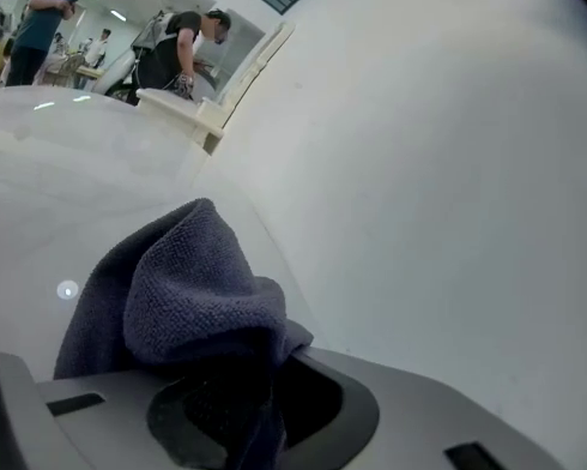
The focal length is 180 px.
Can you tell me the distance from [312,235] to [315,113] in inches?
9.21

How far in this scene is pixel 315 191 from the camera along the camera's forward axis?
233mm

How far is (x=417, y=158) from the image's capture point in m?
0.154

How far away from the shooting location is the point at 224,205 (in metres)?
0.249

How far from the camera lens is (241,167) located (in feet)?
1.474

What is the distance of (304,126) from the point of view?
306 millimetres

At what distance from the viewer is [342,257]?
0.575ft

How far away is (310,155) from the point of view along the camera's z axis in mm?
266

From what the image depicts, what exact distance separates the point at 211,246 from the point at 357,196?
0.156 metres

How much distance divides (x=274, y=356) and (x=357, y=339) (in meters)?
0.089

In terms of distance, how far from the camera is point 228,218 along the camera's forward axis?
0.738 ft

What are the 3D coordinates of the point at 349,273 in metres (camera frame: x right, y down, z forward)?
(0.052, 0.035, 0.163)

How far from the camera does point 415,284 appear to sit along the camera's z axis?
0.123 m

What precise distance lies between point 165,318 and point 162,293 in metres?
0.012

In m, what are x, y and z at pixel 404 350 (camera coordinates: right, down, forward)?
(0.084, 0.081, 0.108)

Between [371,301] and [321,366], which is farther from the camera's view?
[371,301]

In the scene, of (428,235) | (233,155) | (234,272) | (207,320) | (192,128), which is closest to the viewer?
(207,320)

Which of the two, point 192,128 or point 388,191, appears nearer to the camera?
point 388,191

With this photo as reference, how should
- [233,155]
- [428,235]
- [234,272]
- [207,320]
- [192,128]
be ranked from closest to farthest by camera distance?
[207,320], [234,272], [428,235], [233,155], [192,128]

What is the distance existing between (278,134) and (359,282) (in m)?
0.342

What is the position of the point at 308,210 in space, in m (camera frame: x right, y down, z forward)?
(0.019, -0.031, 0.230)

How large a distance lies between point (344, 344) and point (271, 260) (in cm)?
12.0

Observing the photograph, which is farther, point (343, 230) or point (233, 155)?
point (233, 155)
